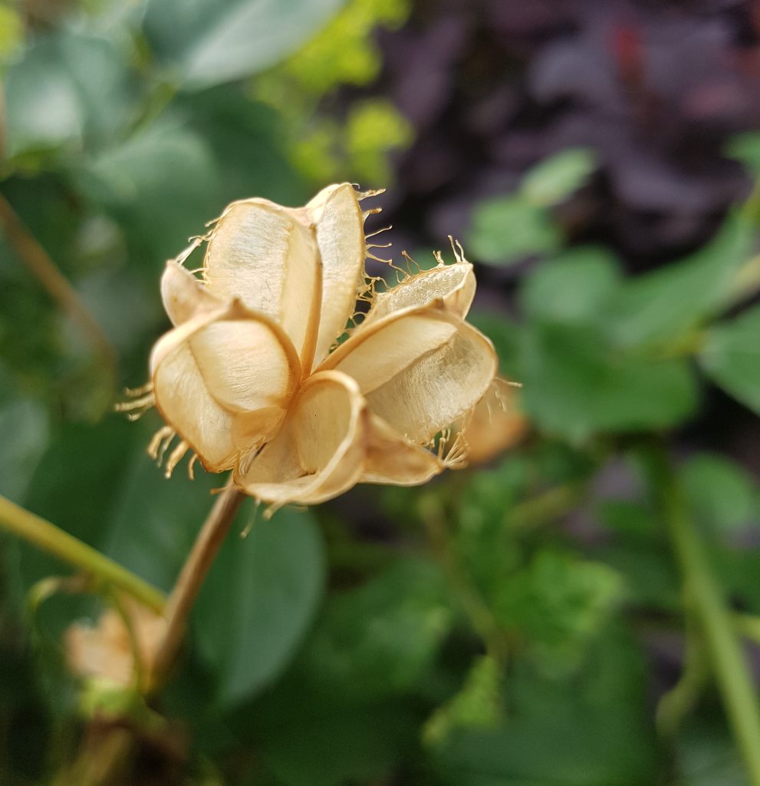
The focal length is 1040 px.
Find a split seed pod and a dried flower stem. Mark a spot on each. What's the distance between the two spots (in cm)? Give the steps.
Split seed pod: pixel (297, 362), depth ≈ 9.1 cm
Dried flower stem: pixel (192, 580), depth ≈ 10.1 cm
Offset across the image ≈ 2.4 cm
Depth offset = 10.1 - 9.1 = 1.0 cm
Distance = √(offset across the image² + depth offset²) = √(2.4² + 1.0²) = 2.6 cm
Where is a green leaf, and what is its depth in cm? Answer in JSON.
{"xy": [259, 601], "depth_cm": 15.9}
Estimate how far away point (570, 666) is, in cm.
19.0
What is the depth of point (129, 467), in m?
0.175
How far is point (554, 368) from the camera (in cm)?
18.7
